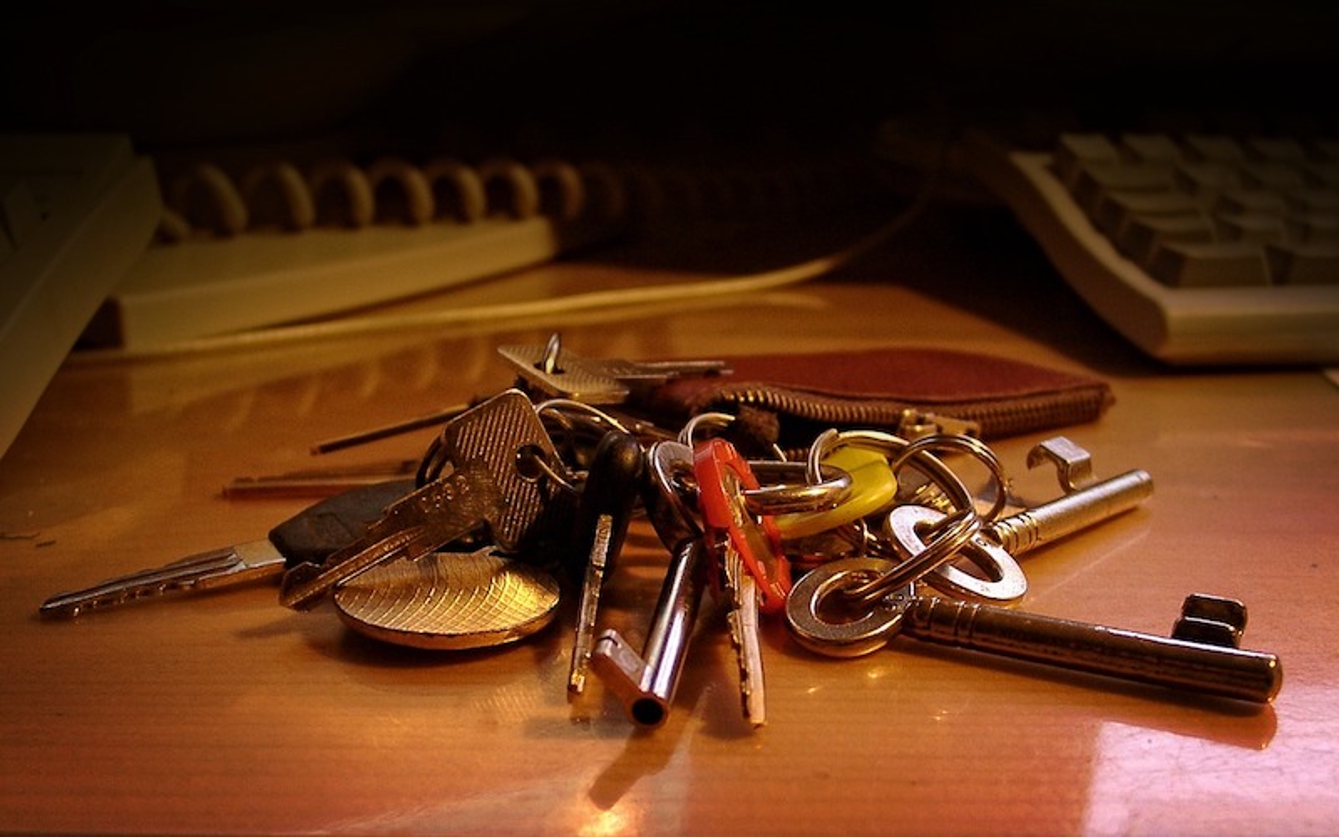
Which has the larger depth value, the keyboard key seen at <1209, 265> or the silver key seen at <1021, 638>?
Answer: The keyboard key.
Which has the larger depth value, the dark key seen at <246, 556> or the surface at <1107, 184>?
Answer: The surface at <1107, 184>.
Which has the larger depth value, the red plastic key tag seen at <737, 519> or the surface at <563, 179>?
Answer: The surface at <563, 179>.
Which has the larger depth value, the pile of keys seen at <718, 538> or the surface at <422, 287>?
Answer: The surface at <422, 287>.
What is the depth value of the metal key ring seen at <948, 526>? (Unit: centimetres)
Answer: 29 centimetres.
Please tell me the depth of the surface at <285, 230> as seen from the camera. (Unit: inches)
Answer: 18 inches.
